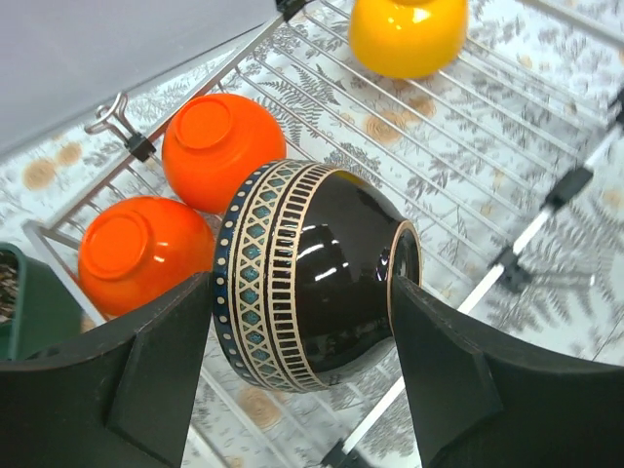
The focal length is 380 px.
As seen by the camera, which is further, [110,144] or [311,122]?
[110,144]

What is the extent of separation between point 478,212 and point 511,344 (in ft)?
0.97

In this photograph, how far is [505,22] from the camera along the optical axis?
40.6 centimetres

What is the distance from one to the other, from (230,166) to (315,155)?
0.386 feet

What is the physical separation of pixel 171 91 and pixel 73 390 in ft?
1.46

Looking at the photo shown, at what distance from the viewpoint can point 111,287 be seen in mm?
267

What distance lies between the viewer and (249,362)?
14.4 cm

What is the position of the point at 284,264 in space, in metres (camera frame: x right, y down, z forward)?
(-0.007, 0.009, 0.133)

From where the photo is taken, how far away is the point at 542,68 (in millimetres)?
384

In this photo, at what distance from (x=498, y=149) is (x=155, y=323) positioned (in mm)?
366

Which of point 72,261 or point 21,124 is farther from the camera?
point 21,124

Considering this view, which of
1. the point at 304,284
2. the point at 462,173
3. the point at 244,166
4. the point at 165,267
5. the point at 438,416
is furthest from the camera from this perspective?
the point at 462,173

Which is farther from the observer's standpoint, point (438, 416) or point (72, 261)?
point (72, 261)

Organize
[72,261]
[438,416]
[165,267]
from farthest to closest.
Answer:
[72,261]
[165,267]
[438,416]

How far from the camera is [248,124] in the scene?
304 mm

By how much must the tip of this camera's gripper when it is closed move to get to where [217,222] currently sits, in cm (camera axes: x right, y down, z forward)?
(-8.5, -3.3, 23.4)

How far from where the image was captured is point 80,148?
0.43 meters

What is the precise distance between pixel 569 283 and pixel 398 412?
18.2cm

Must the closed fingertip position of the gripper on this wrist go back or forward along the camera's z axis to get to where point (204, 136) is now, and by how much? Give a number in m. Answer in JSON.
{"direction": "forward", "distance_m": 0.144}

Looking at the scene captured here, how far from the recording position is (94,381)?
0.220 feet

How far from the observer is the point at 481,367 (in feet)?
0.24

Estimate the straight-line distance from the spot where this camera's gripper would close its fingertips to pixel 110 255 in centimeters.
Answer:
18.2

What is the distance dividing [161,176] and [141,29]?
0.16 m

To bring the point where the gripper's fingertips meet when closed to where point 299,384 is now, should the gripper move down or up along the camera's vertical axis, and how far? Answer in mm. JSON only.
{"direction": "down", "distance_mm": 38}

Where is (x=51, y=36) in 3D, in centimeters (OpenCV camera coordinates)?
(-24.9, -19.8, 37.2)

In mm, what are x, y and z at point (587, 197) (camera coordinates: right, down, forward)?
(255, -36, 340)

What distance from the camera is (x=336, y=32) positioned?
1.417 feet
